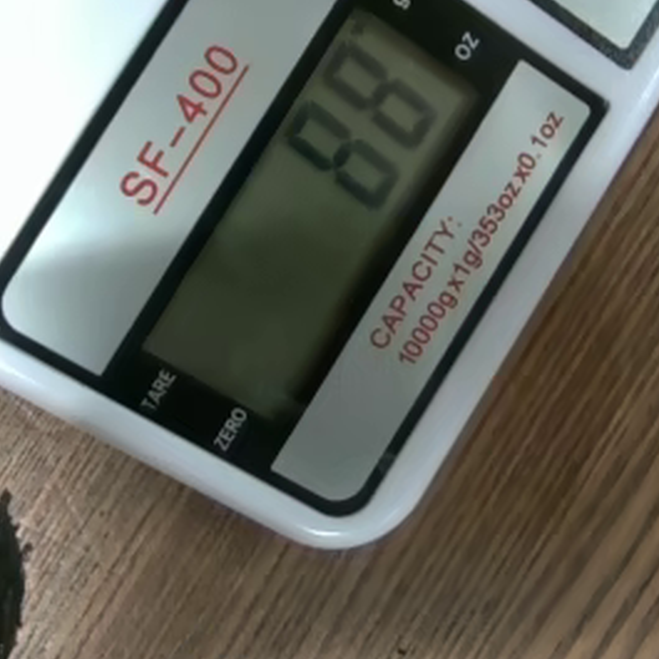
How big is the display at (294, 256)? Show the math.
True size ≈ 5.1 cm
Endpoints: (215, 389), (420, 48)
Size in the image = √((420 - 215)² + (389 - 48)²) = 398 px
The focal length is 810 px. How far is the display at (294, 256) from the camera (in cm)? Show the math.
Depth = focal length × true size / size in the image = 810 × 5.1 / 398 = 10.4 cm
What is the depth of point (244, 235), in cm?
10.3
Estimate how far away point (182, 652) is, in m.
0.123
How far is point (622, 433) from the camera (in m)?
0.130
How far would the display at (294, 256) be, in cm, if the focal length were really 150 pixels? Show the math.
Depth = focal length × true size / size in the image = 150 × 5.1 / 398 = 1.9 cm
